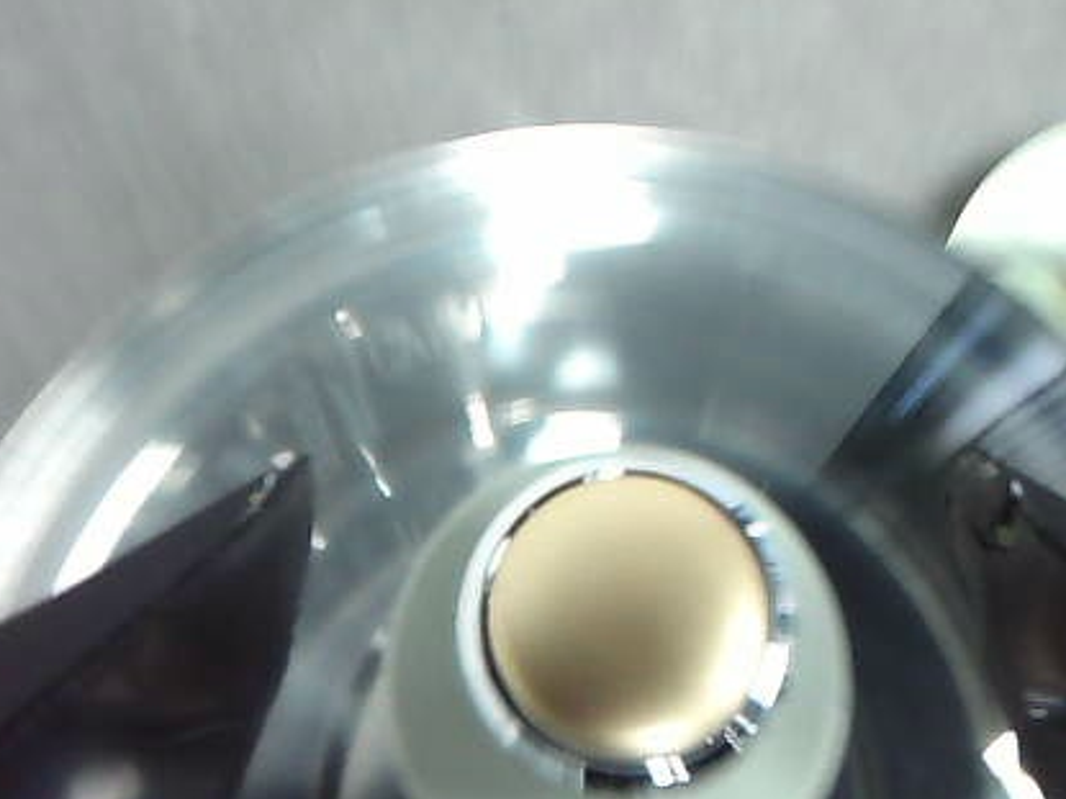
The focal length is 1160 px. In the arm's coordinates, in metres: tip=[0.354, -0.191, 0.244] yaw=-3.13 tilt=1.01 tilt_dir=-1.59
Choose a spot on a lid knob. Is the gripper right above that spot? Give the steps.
Lid knob: at (630, 620)
Where the gripper would land: (625, 596)
Gap right in the picture ≈ 0.001 m
Gap up in the picture ≈ -0.003 m
Picture right, in the arm's axes = (cos(yaw), sin(yaw)) = (cos(-3.13), sin(-3.13)) = (-1.000, -0.012)
Picture up, in the arm's axes = (-sin(yaw), cos(yaw)) = (0.012, -1.000)
Move = gap right * picture right + gap up * picture up = 0.001 * (-1.000, -0.012) + (-0.003) * (0.012, -1.000) = (-0.001, 0.003) m
Goal = tip + move = (0.354, -0.191) + (-0.001, 0.003) = (0.353, -0.188) m
Length of the move = sqrt((-0.001)^2 + 0.003^2) = 0.003 m
Lined up (within 0.02 m)? 0.003 < 0.02, so yes
